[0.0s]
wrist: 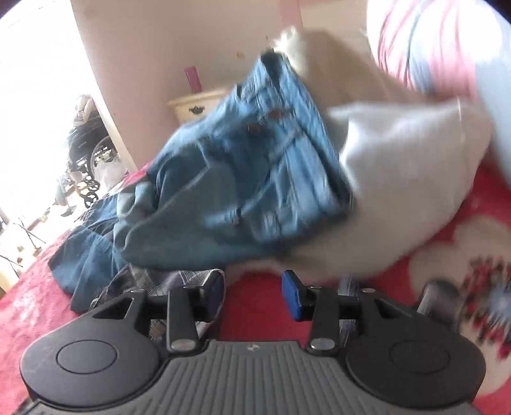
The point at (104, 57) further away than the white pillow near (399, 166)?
Yes
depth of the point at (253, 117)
0.283 m
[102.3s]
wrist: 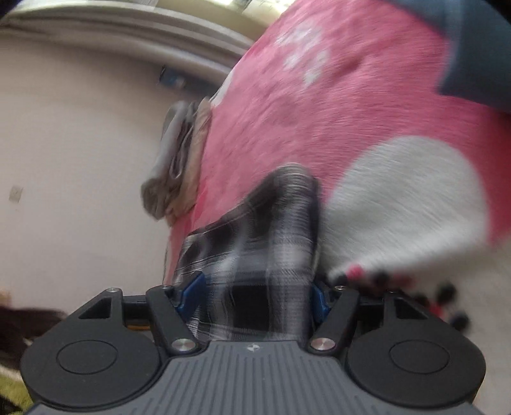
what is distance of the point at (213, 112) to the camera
0.502 m
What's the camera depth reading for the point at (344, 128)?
0.150 m
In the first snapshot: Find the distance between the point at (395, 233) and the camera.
0.175 m
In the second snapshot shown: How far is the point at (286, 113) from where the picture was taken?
0.225 m
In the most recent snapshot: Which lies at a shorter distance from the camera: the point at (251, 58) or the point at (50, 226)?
The point at (251, 58)
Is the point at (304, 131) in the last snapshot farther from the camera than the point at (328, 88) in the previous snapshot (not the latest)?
No
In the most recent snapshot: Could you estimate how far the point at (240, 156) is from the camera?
0.304 m
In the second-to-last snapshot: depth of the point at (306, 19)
0.867 m
